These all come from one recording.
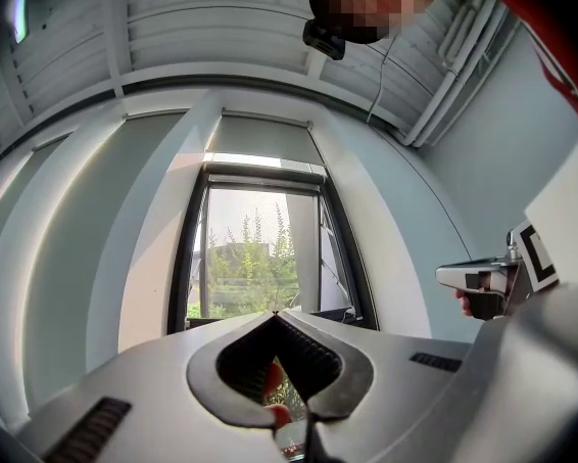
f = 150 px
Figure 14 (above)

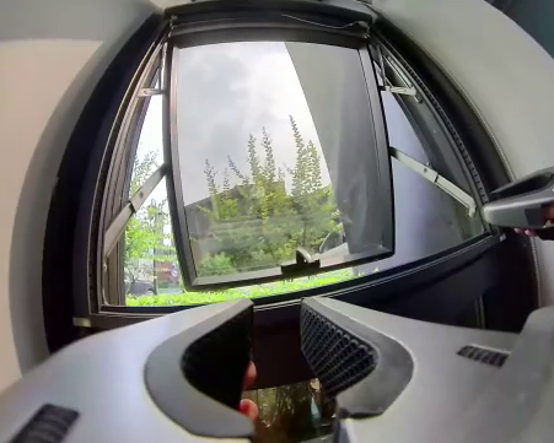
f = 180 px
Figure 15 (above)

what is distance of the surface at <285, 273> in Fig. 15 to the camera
54.0cm
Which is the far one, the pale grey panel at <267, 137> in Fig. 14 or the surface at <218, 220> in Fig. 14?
The pale grey panel at <267, 137> in Fig. 14
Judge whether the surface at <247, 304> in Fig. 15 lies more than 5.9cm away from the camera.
Yes
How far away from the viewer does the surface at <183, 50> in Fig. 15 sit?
42.4cm
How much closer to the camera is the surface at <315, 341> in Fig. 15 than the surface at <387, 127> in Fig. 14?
142.8cm
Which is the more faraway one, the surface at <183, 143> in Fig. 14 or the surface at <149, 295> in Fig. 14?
The surface at <183, 143> in Fig. 14
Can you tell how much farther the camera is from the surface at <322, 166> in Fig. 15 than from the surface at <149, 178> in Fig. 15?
18.5cm
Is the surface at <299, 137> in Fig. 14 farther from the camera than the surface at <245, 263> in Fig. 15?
Yes
